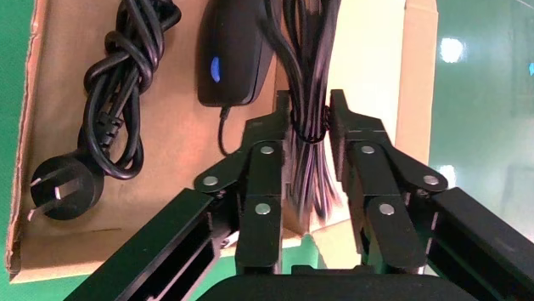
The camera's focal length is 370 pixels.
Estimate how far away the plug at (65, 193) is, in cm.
21.6
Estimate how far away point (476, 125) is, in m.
0.538
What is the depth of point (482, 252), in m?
0.081
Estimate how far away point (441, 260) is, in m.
0.094
